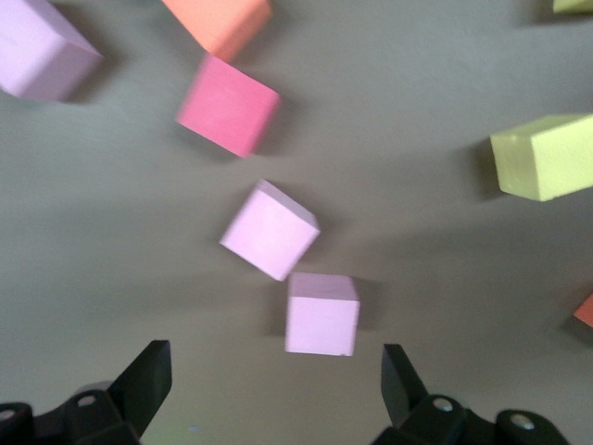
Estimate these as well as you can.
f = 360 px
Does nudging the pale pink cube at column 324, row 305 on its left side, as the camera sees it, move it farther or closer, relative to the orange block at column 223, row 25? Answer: farther
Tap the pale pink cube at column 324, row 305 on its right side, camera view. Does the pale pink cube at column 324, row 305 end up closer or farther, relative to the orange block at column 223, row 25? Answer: closer
